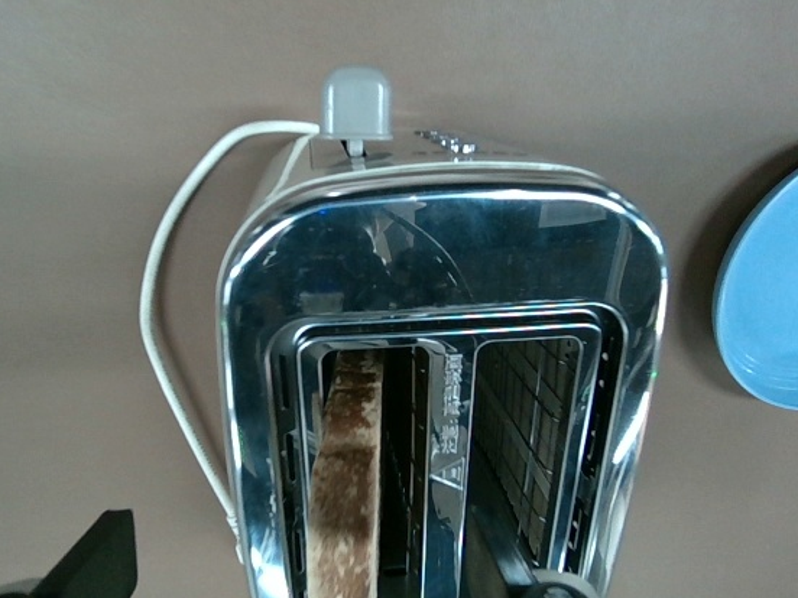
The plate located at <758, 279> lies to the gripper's right.
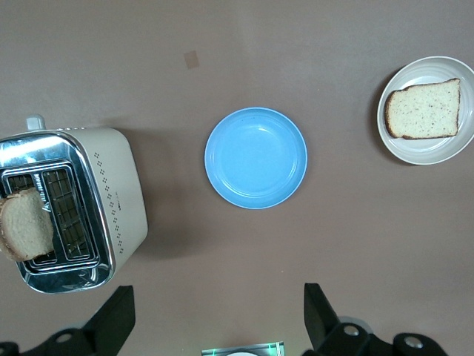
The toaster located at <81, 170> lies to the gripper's left.
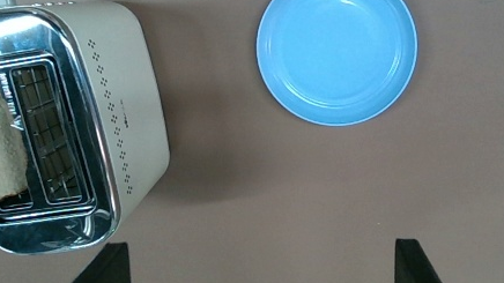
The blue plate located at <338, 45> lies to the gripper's right.
